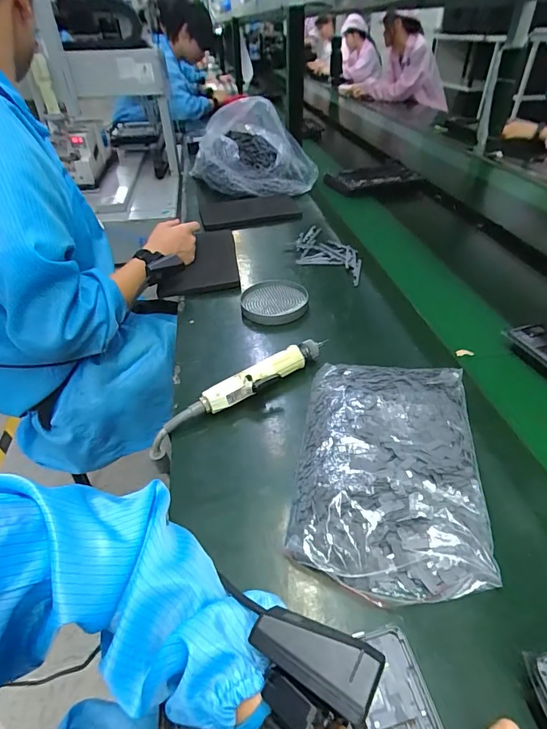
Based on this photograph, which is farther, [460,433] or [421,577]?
[460,433]

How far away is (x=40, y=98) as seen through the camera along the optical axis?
3.717ft

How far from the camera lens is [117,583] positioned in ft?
0.880

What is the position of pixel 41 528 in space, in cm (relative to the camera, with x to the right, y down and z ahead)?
(-14.7, 10.4, 26.1)

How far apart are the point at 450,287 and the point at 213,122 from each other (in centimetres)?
78.7

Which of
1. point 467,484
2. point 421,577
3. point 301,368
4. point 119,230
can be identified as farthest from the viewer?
point 119,230

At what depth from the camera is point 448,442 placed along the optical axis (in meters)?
0.427

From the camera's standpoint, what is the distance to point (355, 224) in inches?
45.38

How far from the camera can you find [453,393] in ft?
1.589

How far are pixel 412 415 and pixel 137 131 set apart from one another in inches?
70.67

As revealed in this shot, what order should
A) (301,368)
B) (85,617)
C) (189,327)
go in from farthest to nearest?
(189,327), (301,368), (85,617)

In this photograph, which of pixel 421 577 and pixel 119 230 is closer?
pixel 421 577

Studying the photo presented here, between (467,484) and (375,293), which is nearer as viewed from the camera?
(467,484)

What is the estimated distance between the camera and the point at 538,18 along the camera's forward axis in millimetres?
1266

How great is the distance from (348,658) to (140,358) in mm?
621

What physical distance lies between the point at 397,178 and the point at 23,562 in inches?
49.59

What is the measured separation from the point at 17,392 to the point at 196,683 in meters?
0.665

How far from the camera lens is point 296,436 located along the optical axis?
479 mm

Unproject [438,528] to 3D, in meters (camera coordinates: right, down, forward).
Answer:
(0.150, 0.148, 0.365)

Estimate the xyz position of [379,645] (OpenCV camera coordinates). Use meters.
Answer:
(0.077, 0.202, 0.292)

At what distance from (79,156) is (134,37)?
0.391 meters

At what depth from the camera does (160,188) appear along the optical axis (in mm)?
1367

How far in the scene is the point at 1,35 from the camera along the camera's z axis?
2.034 ft
